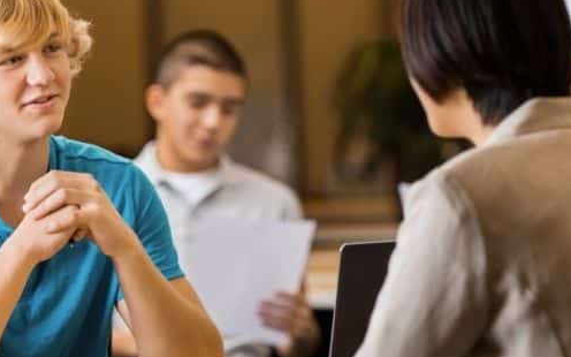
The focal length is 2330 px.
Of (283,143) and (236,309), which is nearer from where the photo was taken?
(236,309)

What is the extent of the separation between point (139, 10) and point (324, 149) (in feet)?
7.39

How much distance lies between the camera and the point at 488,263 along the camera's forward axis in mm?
2449

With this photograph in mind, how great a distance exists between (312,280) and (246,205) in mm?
1753

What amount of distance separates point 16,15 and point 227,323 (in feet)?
7.64

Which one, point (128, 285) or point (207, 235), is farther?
point (207, 235)

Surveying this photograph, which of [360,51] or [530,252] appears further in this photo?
[360,51]

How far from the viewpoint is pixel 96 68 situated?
75.5 ft

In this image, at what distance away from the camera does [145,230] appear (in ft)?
13.4

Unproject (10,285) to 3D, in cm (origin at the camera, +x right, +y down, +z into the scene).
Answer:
(-42, 16, 353)

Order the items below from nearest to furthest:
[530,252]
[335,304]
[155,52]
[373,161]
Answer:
[530,252] → [335,304] → [373,161] → [155,52]

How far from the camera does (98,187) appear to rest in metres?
3.73

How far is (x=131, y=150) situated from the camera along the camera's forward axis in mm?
21362

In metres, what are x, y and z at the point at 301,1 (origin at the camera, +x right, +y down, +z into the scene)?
(0.15, -1.73, 22.76)

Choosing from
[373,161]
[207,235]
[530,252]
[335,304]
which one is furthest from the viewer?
[373,161]

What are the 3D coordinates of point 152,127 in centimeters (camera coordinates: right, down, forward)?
(-127, -49, 2232)

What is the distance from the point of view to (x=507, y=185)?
250 cm

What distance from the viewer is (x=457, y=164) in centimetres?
251

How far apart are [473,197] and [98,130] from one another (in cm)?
2063

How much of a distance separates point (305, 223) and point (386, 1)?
16506 millimetres

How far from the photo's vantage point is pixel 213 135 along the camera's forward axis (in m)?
6.66

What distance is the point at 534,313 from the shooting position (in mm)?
2470

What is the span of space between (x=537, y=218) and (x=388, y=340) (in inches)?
8.1
